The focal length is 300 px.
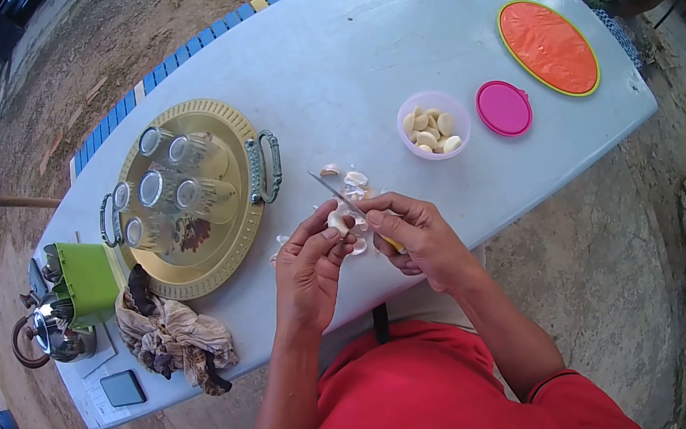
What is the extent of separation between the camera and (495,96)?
394 mm

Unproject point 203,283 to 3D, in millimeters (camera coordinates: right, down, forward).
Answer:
(-212, 99, 401)

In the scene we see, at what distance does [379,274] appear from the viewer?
39.9cm

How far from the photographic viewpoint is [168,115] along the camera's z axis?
442mm

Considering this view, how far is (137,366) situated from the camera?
450mm

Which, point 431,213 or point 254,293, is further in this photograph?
point 254,293

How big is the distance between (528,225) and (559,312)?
39.4 centimetres

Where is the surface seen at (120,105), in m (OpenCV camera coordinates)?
(-0.942, -0.488, 0.917)

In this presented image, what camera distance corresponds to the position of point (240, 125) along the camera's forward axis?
1.377 feet

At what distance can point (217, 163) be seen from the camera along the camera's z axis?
17.33 inches

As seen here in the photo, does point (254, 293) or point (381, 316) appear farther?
point (381, 316)

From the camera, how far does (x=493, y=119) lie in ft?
1.286

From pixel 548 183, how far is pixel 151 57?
199.3 cm

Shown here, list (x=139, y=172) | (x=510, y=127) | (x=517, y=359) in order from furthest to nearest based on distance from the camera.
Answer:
(x=139, y=172)
(x=510, y=127)
(x=517, y=359)

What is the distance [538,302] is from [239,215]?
110.4cm

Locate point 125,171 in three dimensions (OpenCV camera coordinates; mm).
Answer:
(-415, -93, 444)

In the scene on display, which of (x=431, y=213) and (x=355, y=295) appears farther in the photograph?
(x=355, y=295)

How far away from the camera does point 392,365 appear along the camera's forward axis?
34.1cm

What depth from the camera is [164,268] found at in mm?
441

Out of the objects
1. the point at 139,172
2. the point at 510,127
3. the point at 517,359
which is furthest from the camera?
the point at 139,172

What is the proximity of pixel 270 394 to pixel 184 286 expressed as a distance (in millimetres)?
219

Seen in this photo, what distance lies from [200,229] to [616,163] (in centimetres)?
162.5

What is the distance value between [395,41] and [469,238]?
0.345m
